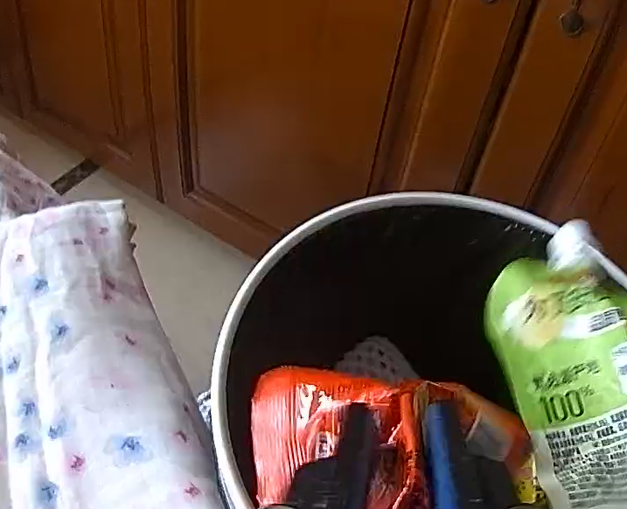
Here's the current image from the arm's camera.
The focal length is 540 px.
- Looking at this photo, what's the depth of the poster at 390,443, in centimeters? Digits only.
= Not in the image
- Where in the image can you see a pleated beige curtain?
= Not in frame
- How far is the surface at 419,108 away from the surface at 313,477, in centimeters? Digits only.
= 43.8
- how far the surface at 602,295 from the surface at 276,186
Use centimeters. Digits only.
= 50.4
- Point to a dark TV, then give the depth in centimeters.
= No dark TV visible
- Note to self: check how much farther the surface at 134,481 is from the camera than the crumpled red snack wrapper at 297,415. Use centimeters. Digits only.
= 4.3
